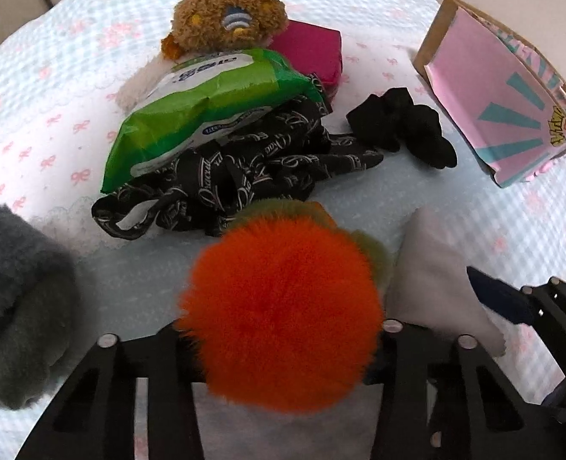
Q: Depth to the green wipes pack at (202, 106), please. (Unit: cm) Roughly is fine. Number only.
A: 10
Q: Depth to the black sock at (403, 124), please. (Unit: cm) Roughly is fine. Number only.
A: 16
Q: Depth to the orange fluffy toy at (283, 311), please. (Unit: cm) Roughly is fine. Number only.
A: 7
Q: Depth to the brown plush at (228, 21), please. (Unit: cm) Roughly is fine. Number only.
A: 11
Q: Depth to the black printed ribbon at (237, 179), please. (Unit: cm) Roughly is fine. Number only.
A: 11
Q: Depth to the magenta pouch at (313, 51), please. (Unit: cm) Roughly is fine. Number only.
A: 14
